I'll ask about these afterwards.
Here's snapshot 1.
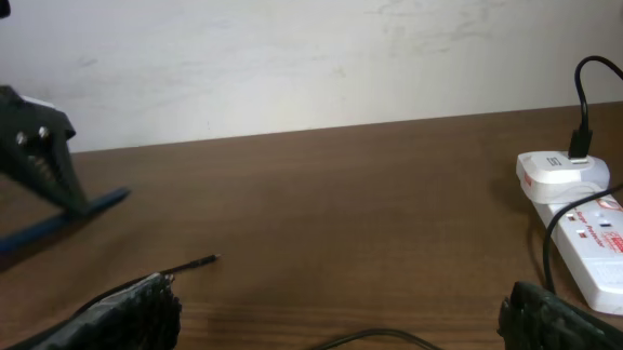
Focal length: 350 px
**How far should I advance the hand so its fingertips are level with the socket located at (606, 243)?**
The forward distance from the fingertips along the approach axis to the socket located at (606, 243) is 6.3 in.

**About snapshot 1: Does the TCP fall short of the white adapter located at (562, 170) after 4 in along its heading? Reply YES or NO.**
YES

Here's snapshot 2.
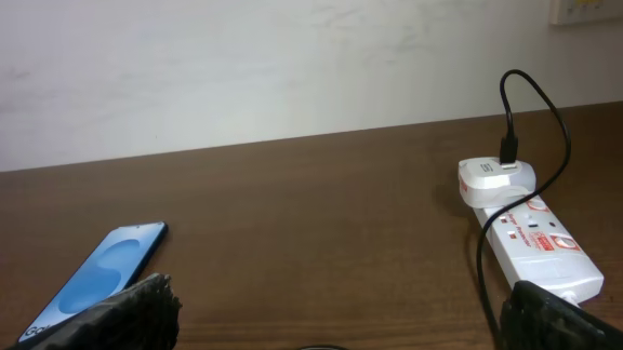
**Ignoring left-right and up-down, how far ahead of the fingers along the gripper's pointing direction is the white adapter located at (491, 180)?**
The forward distance from the fingertips along the approach axis to the white adapter located at (491, 180) is 9.0 in.

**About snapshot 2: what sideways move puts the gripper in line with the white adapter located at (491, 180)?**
With respect to the gripper tips, the lateral displacement of the white adapter located at (491, 180) is 5.5 in to the right.

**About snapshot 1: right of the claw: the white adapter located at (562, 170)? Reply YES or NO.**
YES

